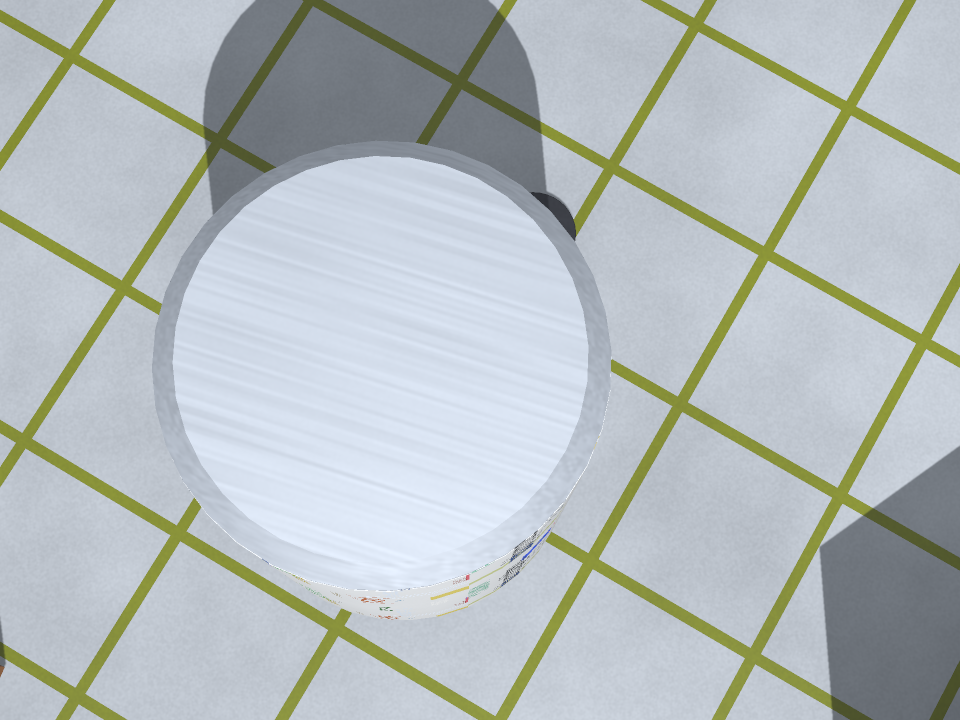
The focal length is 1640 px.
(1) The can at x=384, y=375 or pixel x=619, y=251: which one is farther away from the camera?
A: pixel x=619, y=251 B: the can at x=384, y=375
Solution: A
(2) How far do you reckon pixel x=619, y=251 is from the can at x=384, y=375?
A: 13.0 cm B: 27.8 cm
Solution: A
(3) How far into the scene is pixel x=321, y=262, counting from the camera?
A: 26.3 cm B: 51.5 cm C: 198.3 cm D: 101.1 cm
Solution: A
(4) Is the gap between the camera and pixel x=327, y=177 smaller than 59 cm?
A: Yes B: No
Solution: A
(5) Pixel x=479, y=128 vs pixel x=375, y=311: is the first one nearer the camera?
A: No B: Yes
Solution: A
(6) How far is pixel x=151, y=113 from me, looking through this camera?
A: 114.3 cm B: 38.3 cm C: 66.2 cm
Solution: B
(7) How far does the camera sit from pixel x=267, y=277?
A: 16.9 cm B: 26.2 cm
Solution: B
